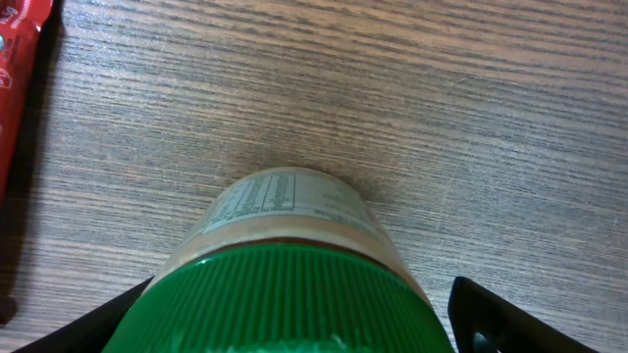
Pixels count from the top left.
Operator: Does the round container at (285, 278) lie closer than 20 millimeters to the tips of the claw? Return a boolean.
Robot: False
